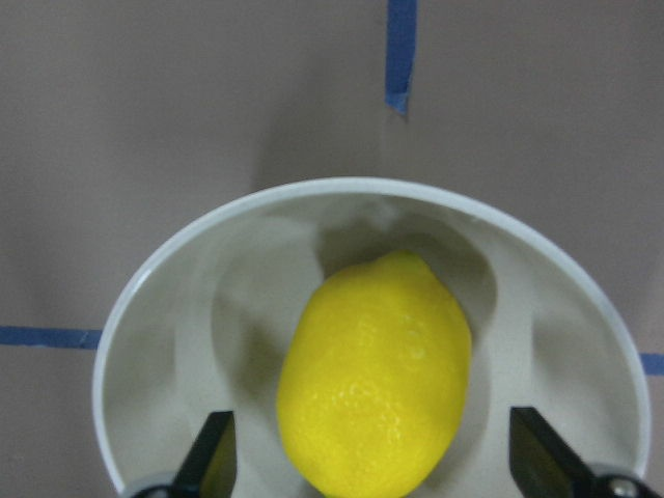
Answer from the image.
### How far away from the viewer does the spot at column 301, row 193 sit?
114mm from the camera.

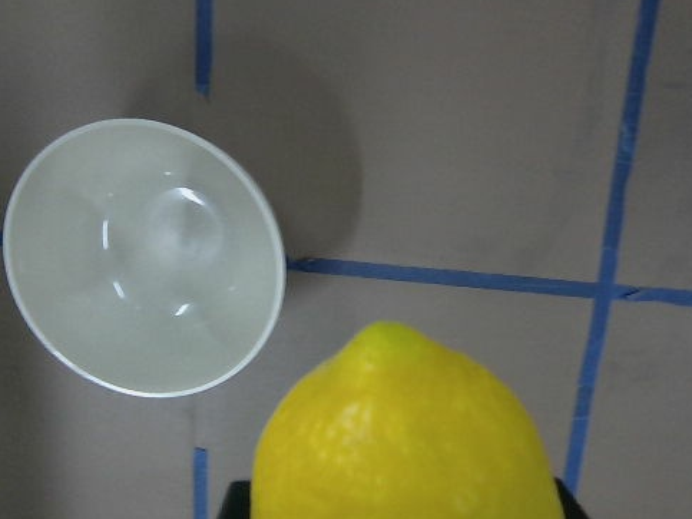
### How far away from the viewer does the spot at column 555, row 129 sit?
371mm from the camera.

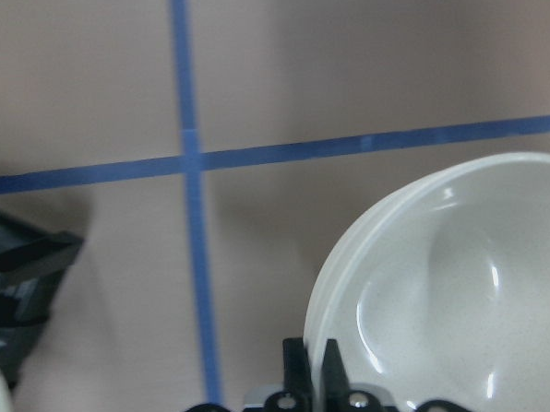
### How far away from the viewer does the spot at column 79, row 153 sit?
250mm from the camera.

